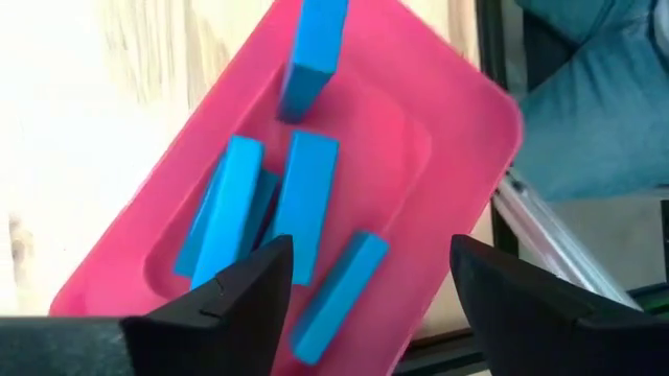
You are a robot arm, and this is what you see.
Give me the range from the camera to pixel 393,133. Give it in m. around 0.216 m
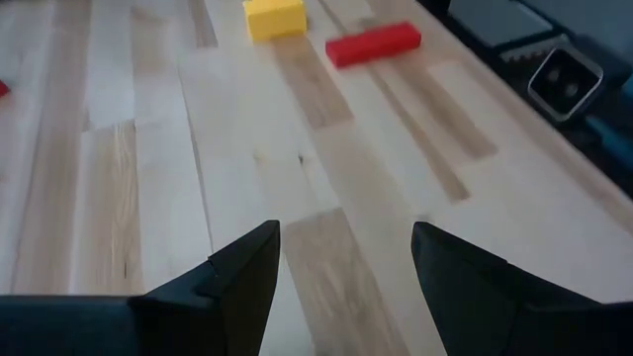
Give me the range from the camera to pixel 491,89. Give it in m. around 0.281 m
